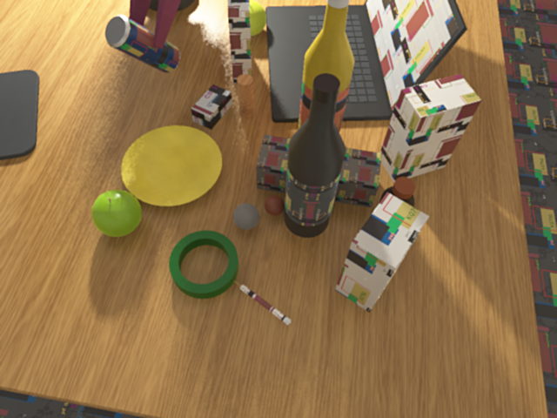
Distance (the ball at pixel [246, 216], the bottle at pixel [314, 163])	18.2cm.
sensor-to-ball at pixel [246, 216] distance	71.9cm.
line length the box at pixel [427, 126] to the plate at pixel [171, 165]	43.4cm.
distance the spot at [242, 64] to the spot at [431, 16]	34.9cm.
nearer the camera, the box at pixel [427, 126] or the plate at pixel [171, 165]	The box.
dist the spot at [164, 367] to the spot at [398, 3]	78.7cm.
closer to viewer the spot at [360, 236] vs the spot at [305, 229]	The spot at [360, 236].
